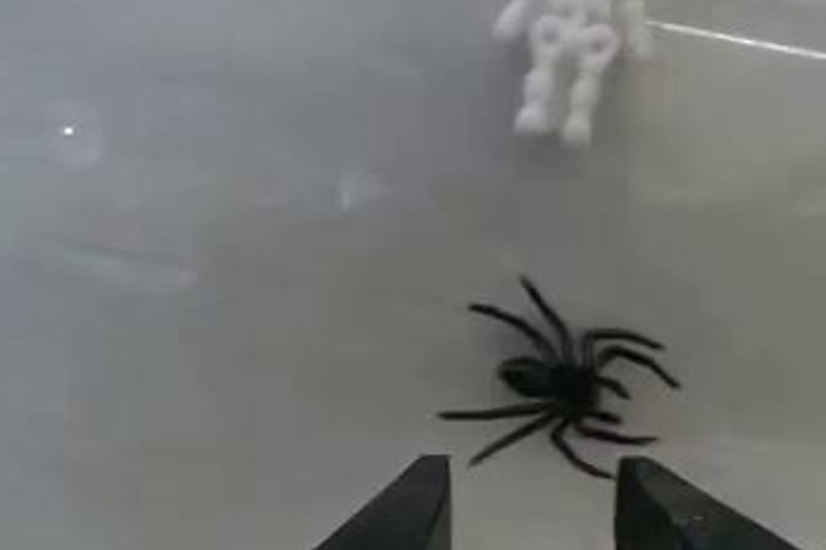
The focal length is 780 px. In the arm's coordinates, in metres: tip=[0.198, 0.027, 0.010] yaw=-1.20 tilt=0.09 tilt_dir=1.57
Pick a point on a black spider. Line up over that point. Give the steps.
Black spider: at (560, 377)
Spot straight below the gripper: (554, 443)
Offset right in the image ≈ 0.000 m
Offset up in the image ≈ 0.012 m
Image right, in the arm's axes = (cos(yaw), sin(yaw)) = (cos(-1.20), sin(-1.20)) = (0.362, -0.932)
Image up, in the arm's axes = (-sin(yaw), cos(yaw)) = (0.932, 0.362)
Move = offset right × image right + offset up × image up = 0.000 × (0.362, -0.932) + 0.012 × (0.932, 0.362) = (0.011, 0.004) m
Goal = tip + move = (0.198, 0.027) + (0.011, 0.004) = (0.209, 0.031) m
Distance to move = √(0.011² + 0.004²) = 0.012 m
Lined up before the move (within 0.02 m)? 0.012 < 0.02, so yes
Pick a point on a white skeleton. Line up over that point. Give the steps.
White skeleton: at (574, 5)
Spot straight below the gripper: (554, 443)
Offset right in the image ≈ 0.000 m
Offset up in the image ≈ 0.066 m
Image right, in the arm's axes = (cos(yaw), sin(yaw)) = (cos(-1.20), sin(-1.20)) = (0.362, -0.932)
Image up, in the arm's axes = (-sin(yaw), cos(yaw)) = (0.932, 0.362)
Move = offset right × image right + offset up × image up = 0.000 × (0.362, -0.932) + 0.066 × (0.932, 0.362) = (0.062, 0.024) m
Goal = tip + move = (0.198, 0.027) + (0.062, 0.024) = (0.260, 0.051) m
Distance to move = √(0.062² + 0.024²) = 0.066 m
Lined up before the move (within 0.02 m)? 0.066 ≥ 0.02, so no
